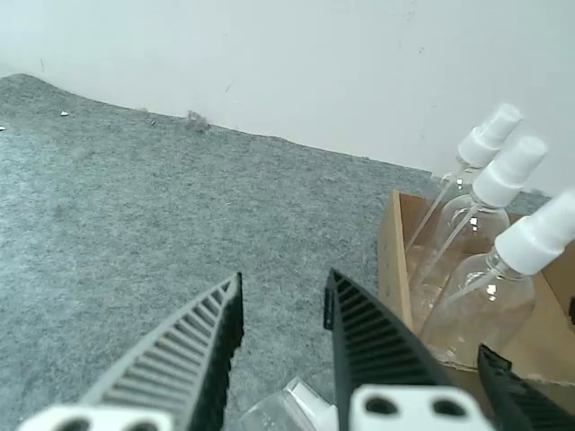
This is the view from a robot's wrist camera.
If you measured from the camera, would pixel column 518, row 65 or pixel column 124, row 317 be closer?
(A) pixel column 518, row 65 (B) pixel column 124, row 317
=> B
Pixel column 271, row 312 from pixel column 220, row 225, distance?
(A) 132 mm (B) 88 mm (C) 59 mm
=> B
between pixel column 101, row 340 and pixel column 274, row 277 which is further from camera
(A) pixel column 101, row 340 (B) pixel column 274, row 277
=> B
